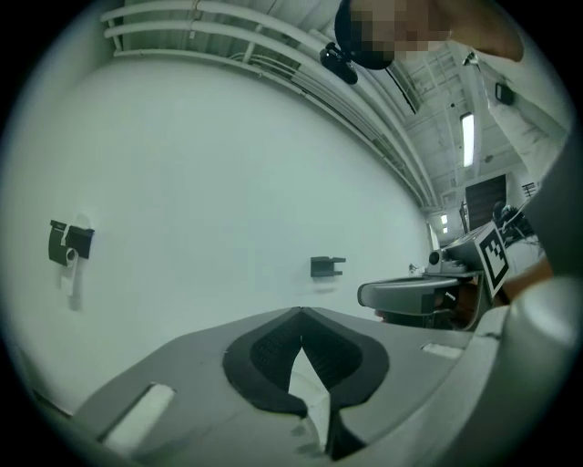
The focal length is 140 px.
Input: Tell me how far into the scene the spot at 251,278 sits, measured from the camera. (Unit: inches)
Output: 20.3 inches.
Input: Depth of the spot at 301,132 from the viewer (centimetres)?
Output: 86.7 centimetres.
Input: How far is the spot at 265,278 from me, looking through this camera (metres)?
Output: 0.545 metres.
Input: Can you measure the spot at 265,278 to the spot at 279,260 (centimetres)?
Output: 9.9 centimetres.
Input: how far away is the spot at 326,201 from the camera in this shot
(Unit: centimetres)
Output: 83.6 centimetres.
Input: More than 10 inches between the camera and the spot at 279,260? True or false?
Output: True.
